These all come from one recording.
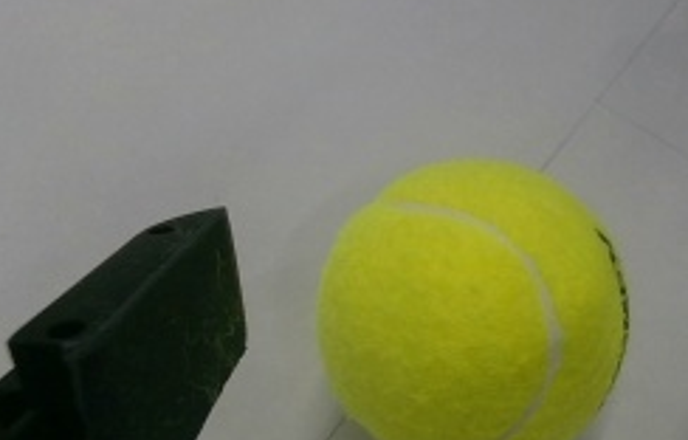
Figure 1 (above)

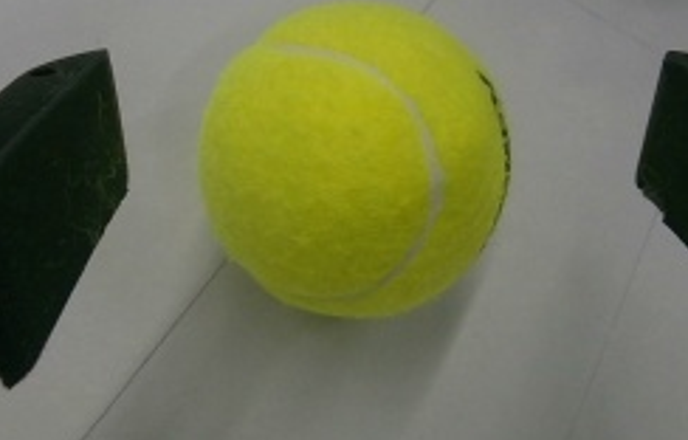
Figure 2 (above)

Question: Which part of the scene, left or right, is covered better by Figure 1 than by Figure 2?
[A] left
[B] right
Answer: A

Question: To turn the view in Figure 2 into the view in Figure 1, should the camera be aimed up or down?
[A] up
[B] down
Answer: A

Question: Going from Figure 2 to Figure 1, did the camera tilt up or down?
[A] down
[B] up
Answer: B

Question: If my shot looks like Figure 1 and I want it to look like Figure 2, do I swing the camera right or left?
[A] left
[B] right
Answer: B

